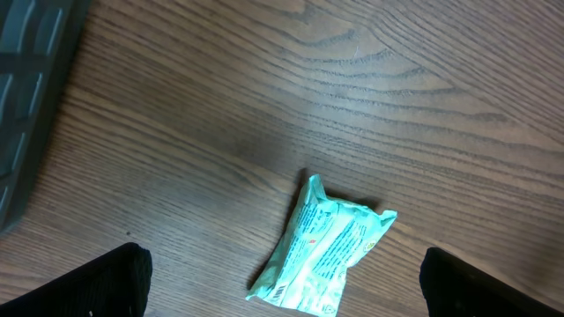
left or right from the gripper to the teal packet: right
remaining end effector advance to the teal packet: 10 centimeters
